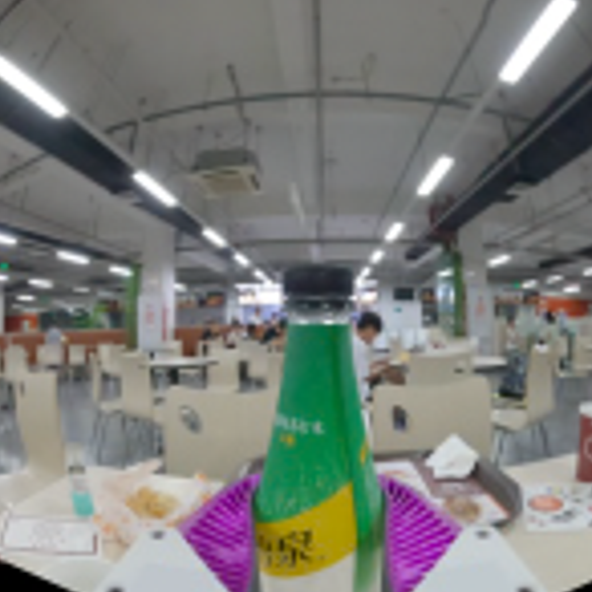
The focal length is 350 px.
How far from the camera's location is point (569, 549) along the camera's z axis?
223 millimetres

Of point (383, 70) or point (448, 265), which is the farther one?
point (448, 265)

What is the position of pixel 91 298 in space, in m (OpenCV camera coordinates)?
(-4.449, -0.096, 6.765)

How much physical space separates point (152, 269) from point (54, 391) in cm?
621.1

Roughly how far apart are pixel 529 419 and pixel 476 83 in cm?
331.1

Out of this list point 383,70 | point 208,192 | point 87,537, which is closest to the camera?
point 87,537

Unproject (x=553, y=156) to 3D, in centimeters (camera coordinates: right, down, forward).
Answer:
(287.6, -175.3, 301.6)

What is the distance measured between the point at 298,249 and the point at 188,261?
2.366m

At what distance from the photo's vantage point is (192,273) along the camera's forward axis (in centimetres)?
745.5

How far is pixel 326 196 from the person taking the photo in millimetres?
5913

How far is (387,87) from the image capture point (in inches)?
126.85

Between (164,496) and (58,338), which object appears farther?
(58,338)

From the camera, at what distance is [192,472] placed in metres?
0.746

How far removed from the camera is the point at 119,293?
710.4 centimetres

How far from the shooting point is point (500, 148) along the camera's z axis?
3.997 m

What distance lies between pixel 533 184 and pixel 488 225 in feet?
8.605

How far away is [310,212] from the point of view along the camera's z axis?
6495 mm

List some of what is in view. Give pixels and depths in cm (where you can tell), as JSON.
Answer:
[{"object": "flat paper", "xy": [50, 533], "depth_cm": 29.3}, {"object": "label", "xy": [314, 545], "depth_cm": 8.9}, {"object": "bottle", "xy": [318, 500]}, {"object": "green cap", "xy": [318, 277]}]
